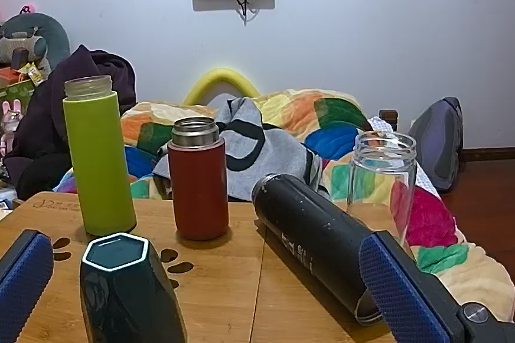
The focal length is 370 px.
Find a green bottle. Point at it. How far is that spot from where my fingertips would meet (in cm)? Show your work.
Where the fingertips would meet: at (206, 234), depth ≈ 12.9 cm
Green bottle: at (91, 104), depth ≈ 37.2 cm
Forward = object depth − fingertip depth = 37.2 − 12.9 = 24.3 cm
Right of the fingertips ≈ -11.8 cm
Down from the fingertips ≈ -6.7 cm
Total distance = √(forward² + right² + down²) = √(24.3² + (-11.8)² + (-6.7)²) = 27.8 cm
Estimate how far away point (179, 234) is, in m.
0.41
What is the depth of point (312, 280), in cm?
31.3
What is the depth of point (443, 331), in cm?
6.1
